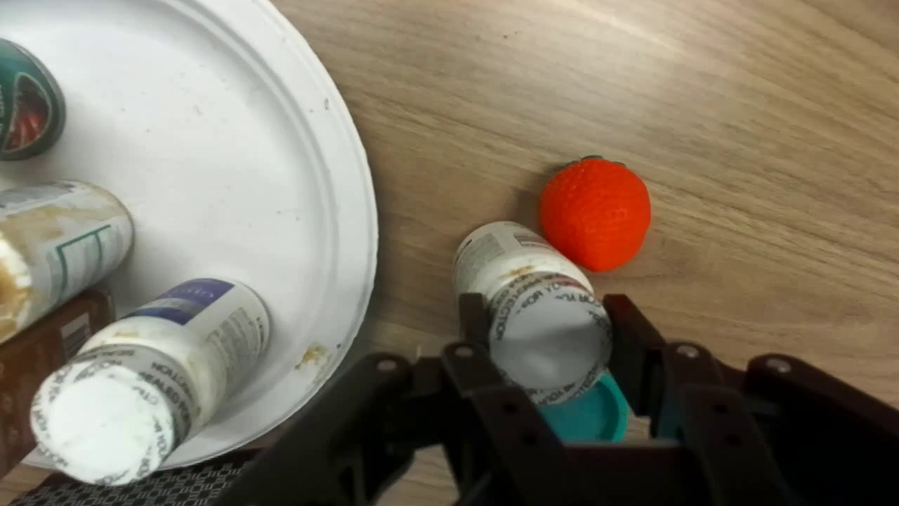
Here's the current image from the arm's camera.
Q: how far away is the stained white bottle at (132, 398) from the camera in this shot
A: 146 mm
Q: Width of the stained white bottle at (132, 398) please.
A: 43 mm
